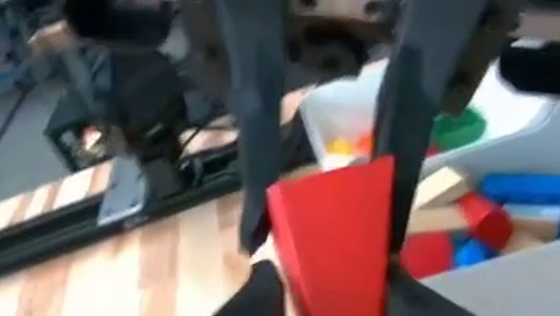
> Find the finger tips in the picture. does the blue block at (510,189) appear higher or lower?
higher
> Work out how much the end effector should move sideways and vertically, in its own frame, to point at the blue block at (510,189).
right 15.3 cm and down 5.9 cm
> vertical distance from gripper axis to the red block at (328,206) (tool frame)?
up 2.2 cm
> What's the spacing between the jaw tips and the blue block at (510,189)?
29.5 cm
